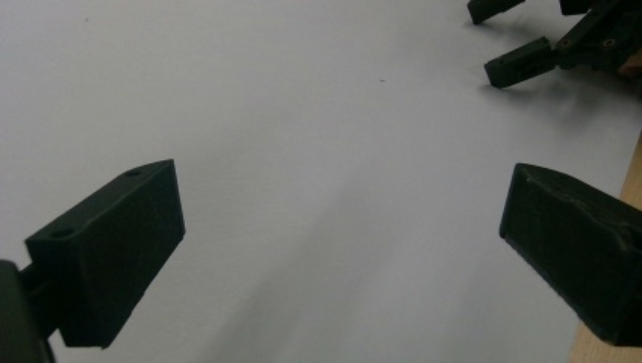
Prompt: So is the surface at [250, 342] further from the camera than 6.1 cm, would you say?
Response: yes

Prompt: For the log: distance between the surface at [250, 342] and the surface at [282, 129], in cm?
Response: 12.1 cm

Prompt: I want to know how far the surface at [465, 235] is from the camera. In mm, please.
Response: 178 mm

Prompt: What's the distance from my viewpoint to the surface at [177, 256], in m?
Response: 0.160 m

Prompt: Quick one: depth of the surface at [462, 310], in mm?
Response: 157 mm

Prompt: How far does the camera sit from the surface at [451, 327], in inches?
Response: 6.0 in

